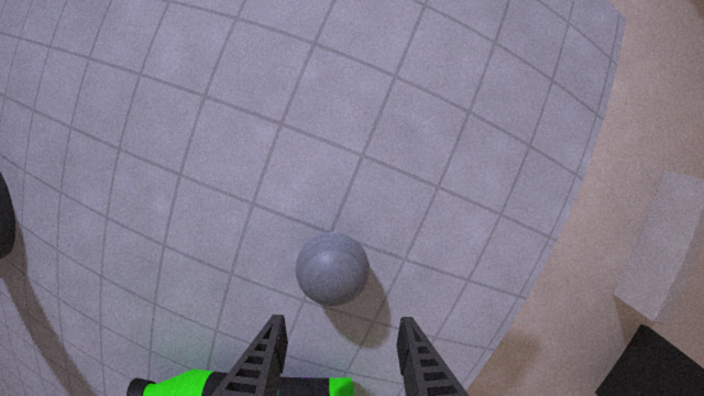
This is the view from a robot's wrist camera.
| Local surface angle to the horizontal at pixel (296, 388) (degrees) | 87° |
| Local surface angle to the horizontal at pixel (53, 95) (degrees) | 0° |
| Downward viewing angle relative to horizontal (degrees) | 77° |
